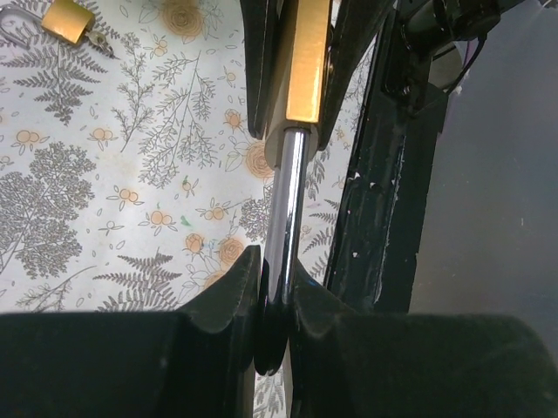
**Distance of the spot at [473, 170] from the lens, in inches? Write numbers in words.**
twenty inches

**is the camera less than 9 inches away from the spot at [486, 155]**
no

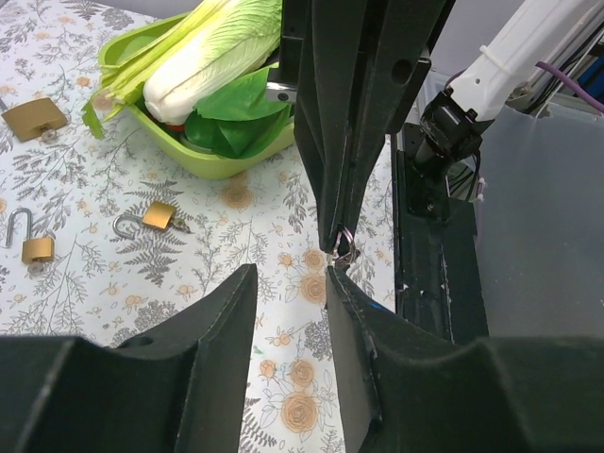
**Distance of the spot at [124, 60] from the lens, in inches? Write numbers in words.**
eighteen inches

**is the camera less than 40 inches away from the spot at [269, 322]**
yes

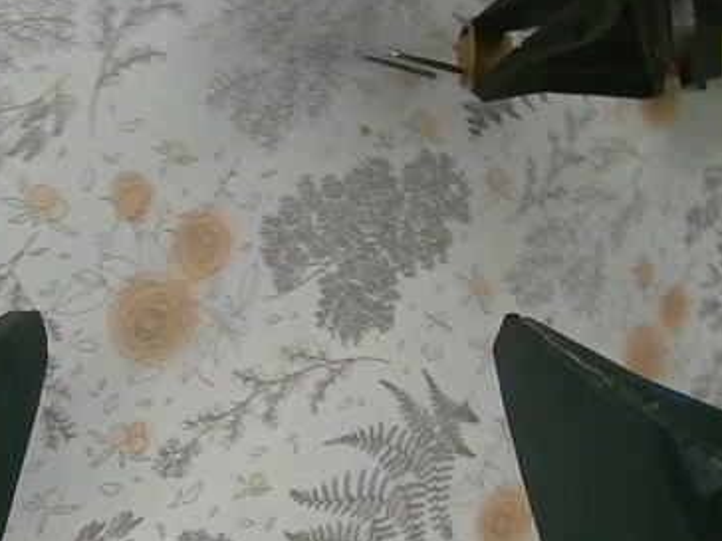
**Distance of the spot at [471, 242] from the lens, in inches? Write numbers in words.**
seventeen inches

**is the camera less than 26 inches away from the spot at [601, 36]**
yes

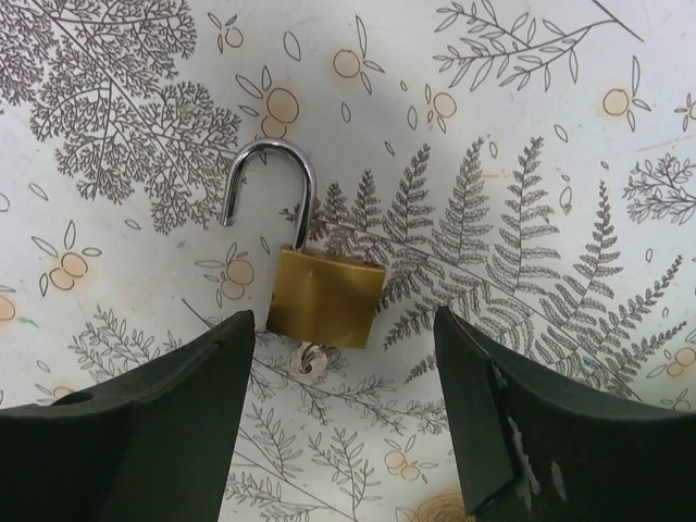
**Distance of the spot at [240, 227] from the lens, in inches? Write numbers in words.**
six inches

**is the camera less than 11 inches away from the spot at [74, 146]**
yes

